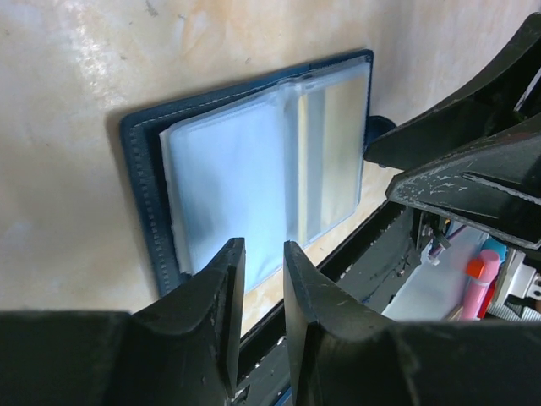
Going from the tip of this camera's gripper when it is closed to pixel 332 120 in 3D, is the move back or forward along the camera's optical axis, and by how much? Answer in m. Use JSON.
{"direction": "forward", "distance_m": 0.043}

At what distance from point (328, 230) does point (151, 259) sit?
4.70 inches

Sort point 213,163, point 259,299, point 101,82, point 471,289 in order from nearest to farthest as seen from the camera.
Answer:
point 101,82
point 213,163
point 259,299
point 471,289

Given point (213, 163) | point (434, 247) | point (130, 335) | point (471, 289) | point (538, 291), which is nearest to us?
point (130, 335)

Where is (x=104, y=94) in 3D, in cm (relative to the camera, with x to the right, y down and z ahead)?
(-5.2, -3.4, 11.2)

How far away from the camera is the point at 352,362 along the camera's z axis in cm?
4.8

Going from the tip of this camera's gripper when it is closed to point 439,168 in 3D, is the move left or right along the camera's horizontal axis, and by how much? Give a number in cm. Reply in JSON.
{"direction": "right", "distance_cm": 8.6}

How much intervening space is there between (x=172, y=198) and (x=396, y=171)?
230 millimetres

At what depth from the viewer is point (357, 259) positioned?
312mm

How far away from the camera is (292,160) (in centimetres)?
17.8

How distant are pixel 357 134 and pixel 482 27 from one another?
0.797 feet

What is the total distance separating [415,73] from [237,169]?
19.4 cm

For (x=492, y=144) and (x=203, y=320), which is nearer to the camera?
(x=203, y=320)

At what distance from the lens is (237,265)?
0.123 m

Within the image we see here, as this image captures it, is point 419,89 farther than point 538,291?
No

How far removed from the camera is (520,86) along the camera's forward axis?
0.209 metres

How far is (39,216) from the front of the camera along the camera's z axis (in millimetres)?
110

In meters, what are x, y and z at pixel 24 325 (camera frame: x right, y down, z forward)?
(-0.023, 0.011, 0.033)

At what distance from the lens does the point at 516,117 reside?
21.4 centimetres

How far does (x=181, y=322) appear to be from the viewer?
0.068m

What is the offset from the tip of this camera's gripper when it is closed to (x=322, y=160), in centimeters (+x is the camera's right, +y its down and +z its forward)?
(3.2, -4.2, 4.8)

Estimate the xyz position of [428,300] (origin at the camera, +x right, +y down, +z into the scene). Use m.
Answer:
(0.243, 0.151, 0.569)

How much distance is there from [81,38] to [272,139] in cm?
8.3

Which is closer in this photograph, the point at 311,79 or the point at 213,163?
the point at 213,163

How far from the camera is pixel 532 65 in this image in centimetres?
20.4

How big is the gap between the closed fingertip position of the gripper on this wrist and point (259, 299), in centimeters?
8.0

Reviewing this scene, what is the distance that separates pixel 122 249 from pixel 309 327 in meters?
0.088
